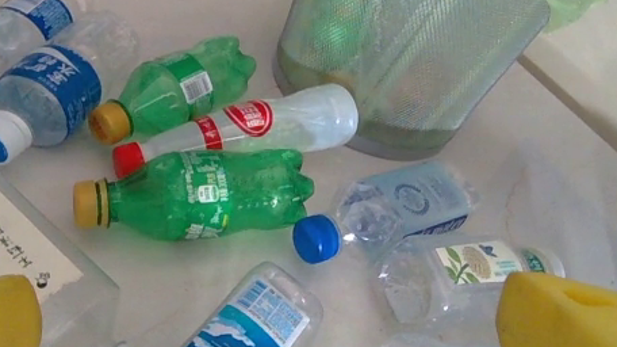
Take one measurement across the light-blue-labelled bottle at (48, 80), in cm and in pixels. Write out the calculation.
Real size ≈ 6.2 cm
Opposite edges: (27, 54), (82, 123)
Apparent size = √((82 - 27)² + (123 - 54)²) = 88 px
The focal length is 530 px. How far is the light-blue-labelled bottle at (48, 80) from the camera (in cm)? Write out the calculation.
Distance from the camera = focal length · real size / apparent size = 530 · 6.2 / 88 = 37.3 cm
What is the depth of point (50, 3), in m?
0.445
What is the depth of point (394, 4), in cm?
42.1
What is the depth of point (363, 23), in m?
0.444
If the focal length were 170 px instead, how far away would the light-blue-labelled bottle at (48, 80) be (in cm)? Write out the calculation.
Distance from the camera = focal length · real size / apparent size = 170 · 6.2 / 88 = 12.0 cm
